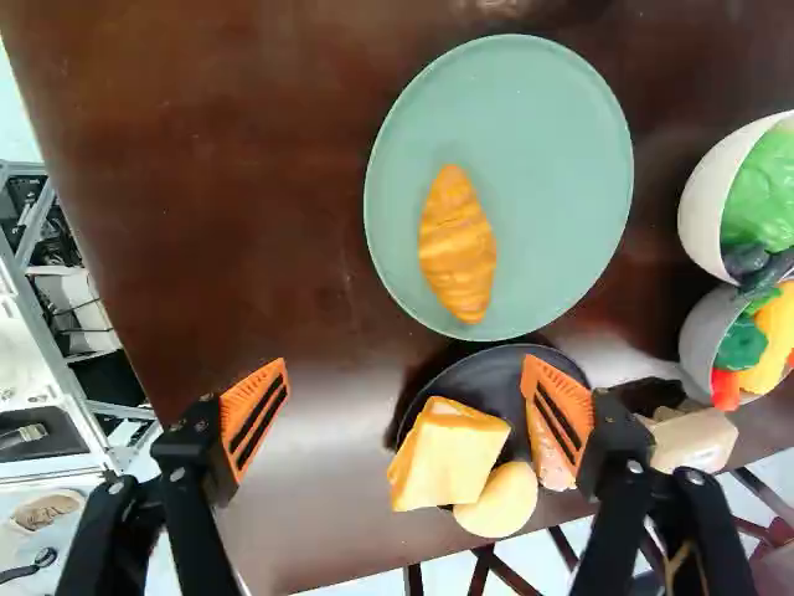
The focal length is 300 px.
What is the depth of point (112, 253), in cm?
23.0
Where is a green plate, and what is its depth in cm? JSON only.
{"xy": [560, 162], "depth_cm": 27.0}
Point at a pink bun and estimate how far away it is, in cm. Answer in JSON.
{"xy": [544, 450], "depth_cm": 33.5}
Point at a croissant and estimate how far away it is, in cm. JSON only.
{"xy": [458, 243], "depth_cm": 24.4}
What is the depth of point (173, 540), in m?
0.09
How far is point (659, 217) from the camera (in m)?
0.31
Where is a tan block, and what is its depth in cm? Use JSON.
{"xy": [695, 437], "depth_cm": 36.4}
